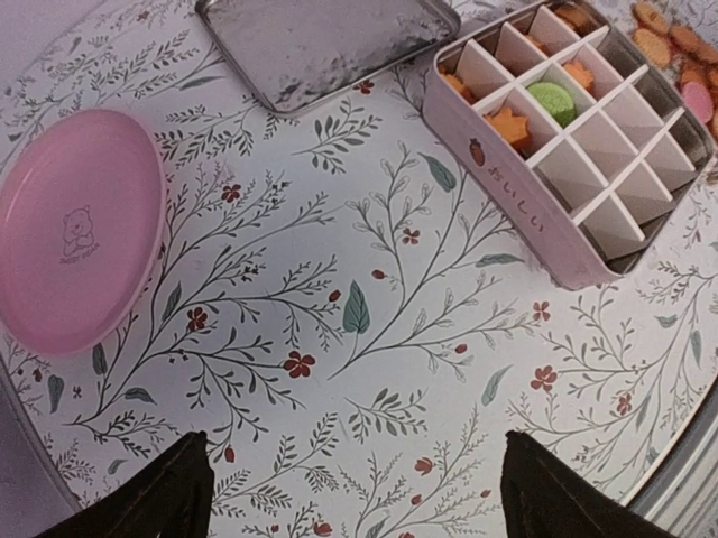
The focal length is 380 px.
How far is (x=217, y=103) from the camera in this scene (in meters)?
0.270

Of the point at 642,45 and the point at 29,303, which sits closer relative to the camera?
the point at 29,303

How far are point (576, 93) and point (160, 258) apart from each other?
31.4 cm

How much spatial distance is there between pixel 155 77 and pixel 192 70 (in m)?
0.037

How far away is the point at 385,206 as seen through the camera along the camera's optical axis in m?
0.252

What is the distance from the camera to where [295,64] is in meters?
0.272

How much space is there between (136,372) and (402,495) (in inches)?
7.90

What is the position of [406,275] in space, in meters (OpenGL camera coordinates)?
(0.033, -0.007, -0.243)

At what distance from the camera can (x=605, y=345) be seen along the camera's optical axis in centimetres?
23.1

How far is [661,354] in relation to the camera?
227mm

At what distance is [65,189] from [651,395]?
0.500 metres

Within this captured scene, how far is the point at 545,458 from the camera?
2.88 inches

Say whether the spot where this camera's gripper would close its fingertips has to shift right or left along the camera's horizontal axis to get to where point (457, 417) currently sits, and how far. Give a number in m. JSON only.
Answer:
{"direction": "right", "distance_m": 0.064}

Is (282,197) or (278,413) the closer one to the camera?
(278,413)

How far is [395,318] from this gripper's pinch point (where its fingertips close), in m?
0.148

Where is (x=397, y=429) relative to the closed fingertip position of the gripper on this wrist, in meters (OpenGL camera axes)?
(0.026, -0.053, -0.131)

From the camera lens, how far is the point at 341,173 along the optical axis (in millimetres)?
257

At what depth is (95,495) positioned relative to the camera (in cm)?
21.5

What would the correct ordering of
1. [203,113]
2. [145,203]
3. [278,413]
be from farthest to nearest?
[203,113]
[145,203]
[278,413]

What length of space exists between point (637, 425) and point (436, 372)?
17.2 centimetres

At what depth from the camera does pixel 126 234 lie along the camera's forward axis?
24.7cm

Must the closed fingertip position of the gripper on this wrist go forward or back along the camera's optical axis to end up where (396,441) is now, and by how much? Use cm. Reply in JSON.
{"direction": "forward", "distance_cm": 13.0}

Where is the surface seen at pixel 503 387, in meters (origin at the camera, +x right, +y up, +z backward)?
(0.096, -0.081, -0.228)

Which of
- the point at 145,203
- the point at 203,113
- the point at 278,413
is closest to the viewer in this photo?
the point at 278,413

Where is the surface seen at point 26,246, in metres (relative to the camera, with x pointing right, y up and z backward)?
(-0.284, 0.015, -0.245)

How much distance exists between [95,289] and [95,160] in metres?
0.107
